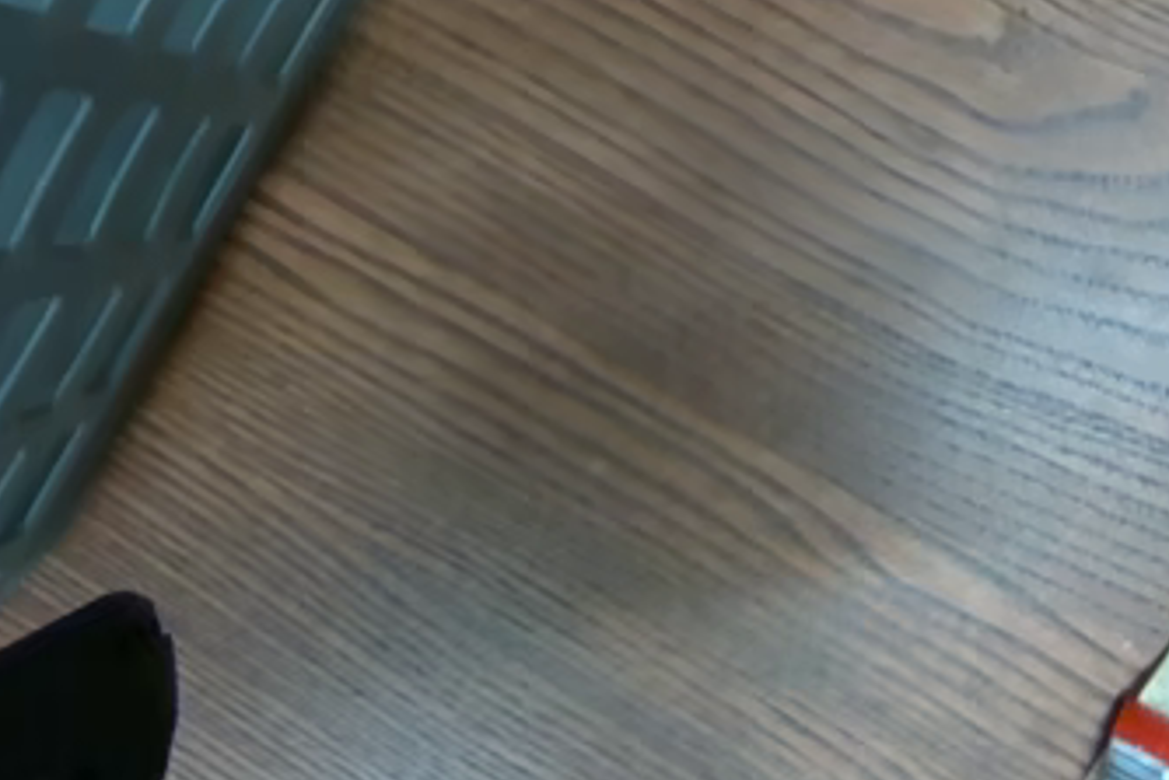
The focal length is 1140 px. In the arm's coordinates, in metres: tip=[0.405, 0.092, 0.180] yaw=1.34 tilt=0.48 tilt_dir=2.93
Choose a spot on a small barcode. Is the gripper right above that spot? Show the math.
Small barcode: at (1139, 778)
Spot straight below the gripper: (757, 415)
Gap right in the picture ≈ 0.090 m
Gap up in the picture ≈ -0.083 m
Picture right, in the arm's axes = (cos(yaw), sin(yaw)) = (cos(1.34), sin(1.34)) = (0.229, 0.973)
Picture up, in the arm's axes = (-sin(yaw), cos(yaw)) = (-0.973, 0.229)
Move = gap right × picture right + gap up × picture up = 0.090 × (0.229, 0.973) + (-0.083) × (-0.973, 0.229) = (0.101, 0.069) m
Target = tip + move = (0.405, 0.092) + (0.101, 0.069) = (0.506, 0.161) m
Distance to move = √(0.101² + 0.069²) = 0.122 m
Lined up (within 0.02 m)? 0.122 ≥ 0.02, so no
